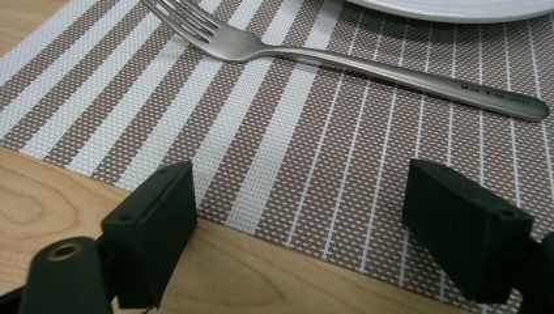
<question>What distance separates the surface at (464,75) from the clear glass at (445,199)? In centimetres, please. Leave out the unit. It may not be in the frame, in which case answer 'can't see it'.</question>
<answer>can't see it</answer>
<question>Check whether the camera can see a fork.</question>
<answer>yes</answer>
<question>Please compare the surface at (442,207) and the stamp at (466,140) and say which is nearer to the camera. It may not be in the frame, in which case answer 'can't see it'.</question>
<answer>can't see it</answer>
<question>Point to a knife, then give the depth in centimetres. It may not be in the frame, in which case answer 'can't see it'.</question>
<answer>can't see it</answer>
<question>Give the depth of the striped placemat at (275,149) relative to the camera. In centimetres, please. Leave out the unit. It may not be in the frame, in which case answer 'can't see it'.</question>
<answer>11.7</answer>
